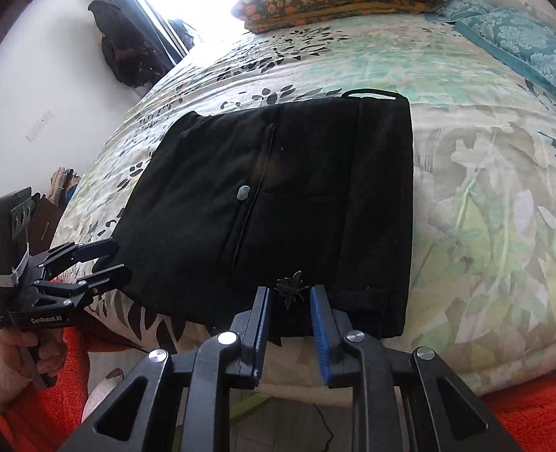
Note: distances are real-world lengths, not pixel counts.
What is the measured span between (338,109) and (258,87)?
1.081 ft

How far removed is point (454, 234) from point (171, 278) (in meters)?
0.23

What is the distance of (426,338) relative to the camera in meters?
0.11

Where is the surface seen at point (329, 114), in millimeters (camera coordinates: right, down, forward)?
(39, -87, 162)

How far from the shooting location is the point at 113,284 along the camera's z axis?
157 millimetres

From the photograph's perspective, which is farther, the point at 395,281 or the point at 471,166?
the point at 471,166

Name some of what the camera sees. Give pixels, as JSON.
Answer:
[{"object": "orange rug", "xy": [529, 423]}, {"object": "dark bag", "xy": [119, 50]}]

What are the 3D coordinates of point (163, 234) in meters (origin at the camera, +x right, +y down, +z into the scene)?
(-0.109, 0.008, 0.202)

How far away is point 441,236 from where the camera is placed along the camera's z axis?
142 mm

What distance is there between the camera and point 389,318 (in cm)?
10.9

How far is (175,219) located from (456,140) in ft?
0.97

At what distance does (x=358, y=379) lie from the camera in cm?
5.8

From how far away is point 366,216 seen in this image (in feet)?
0.41

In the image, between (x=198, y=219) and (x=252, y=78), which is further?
(x=252, y=78)

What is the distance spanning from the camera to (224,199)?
0.595 feet

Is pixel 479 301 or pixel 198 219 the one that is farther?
pixel 198 219

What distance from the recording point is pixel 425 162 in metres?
0.18

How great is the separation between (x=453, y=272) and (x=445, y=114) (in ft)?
0.67
